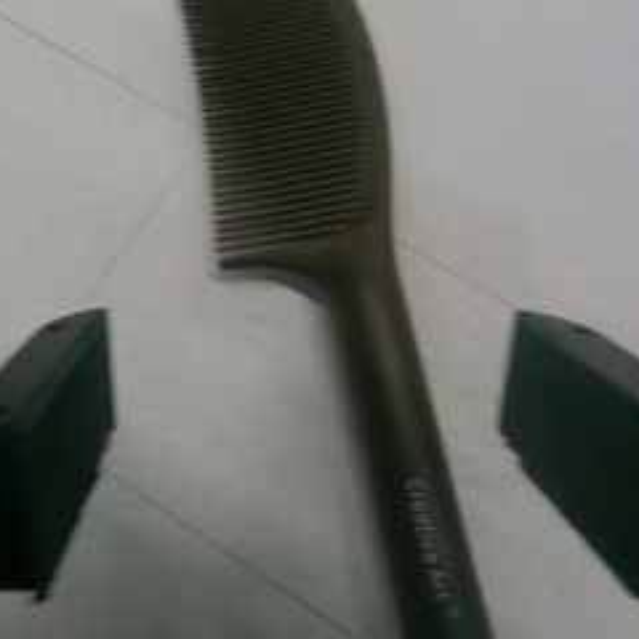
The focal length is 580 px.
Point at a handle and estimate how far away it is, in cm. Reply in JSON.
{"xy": [419, 507], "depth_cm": 12.8}
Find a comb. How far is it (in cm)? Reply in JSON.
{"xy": [291, 105], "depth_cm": 16.5}
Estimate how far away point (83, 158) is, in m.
0.17
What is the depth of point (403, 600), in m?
0.13
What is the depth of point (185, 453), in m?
0.15
